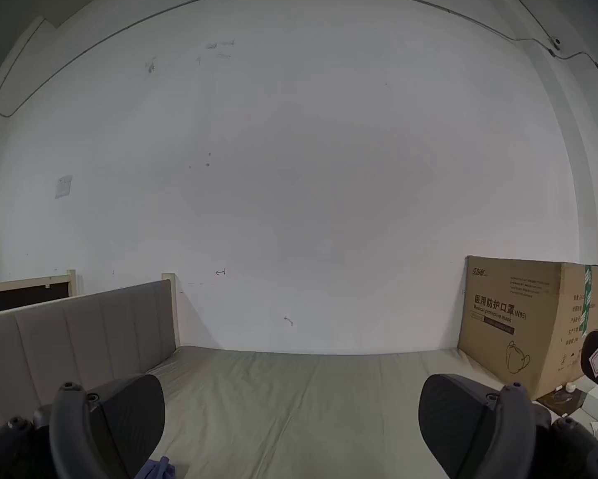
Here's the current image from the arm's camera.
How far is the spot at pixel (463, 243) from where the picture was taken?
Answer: 41.4 inches.
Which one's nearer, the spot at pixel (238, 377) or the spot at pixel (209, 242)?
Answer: The spot at pixel (238, 377).
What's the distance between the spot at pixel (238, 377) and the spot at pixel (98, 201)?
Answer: 54.3 inches.
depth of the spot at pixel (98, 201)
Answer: 45.2 inches.
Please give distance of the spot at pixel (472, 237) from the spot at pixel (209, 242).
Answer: 53.8 inches.
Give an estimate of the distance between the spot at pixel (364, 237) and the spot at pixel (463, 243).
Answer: 22.2 inches.
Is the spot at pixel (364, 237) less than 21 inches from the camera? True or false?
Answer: False.
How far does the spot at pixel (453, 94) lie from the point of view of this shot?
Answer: 42.8 inches.
